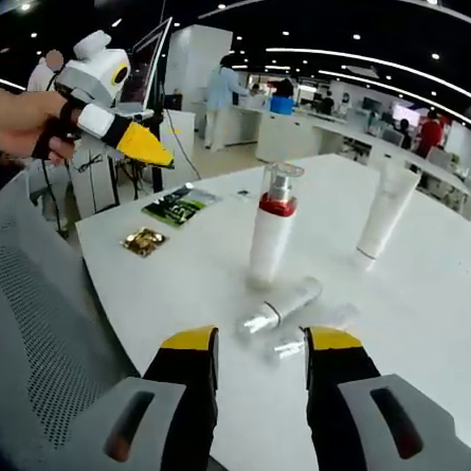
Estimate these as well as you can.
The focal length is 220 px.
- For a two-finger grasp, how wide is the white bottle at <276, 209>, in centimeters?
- It's about 4 centimeters across.
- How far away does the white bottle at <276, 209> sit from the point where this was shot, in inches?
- It's 9 inches away.
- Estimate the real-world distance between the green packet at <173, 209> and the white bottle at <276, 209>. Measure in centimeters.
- Around 28 centimeters.
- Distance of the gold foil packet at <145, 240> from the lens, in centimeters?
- The camera is 34 centimeters from the gold foil packet at <145, 240>.
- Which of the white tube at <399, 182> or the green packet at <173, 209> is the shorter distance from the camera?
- The white tube.
